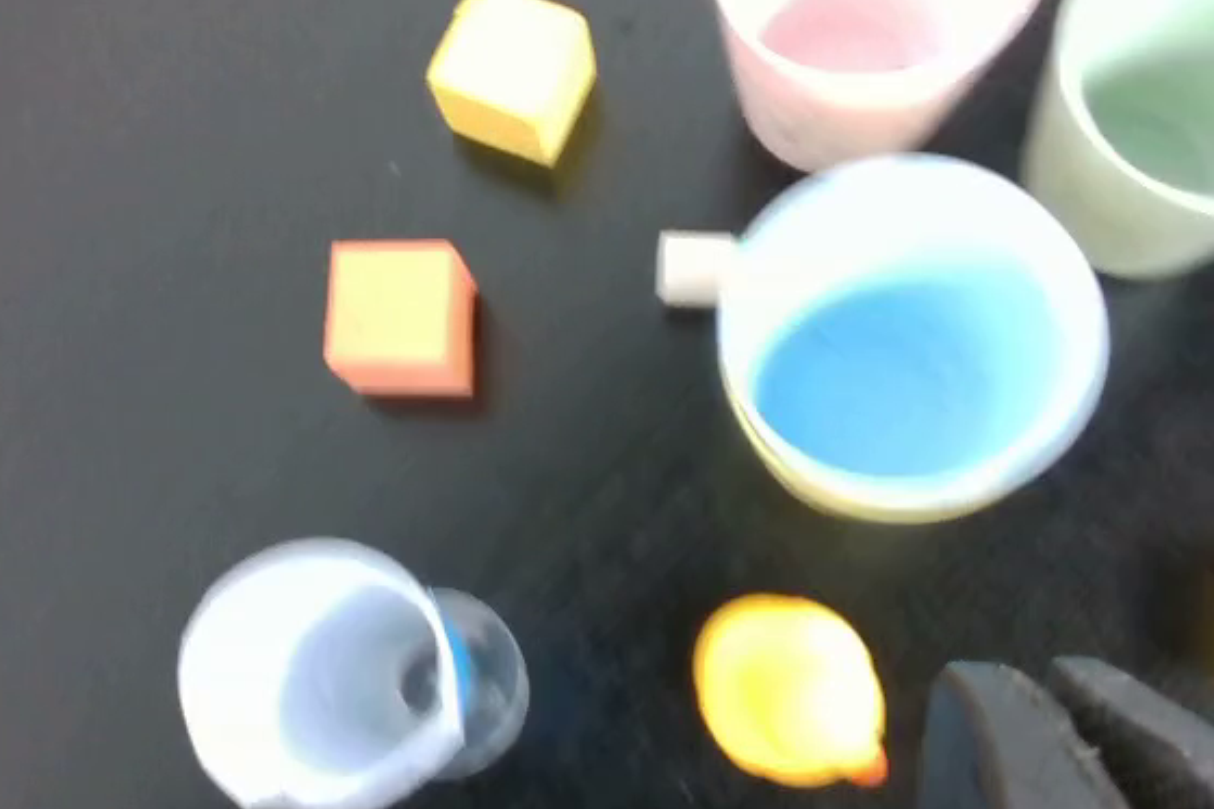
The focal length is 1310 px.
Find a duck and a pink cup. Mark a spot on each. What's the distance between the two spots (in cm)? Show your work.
Duck: at (790, 695), depth ≈ 34.9 cm
Pink cup: at (866, 5), depth ≈ 42.4 cm
Difference across the image ≈ 20.9 cm
Depth difference = 42.4 − 34.9 = 7.5 cm
Total distance = √(difference across the image² + depth difference²) = √(20.9² + 7.5²) = 22.2 cm
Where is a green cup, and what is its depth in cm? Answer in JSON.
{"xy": [1152, 194], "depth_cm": 33.4}
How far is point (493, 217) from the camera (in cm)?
44.1
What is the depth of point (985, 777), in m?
0.091
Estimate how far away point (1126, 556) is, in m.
0.384
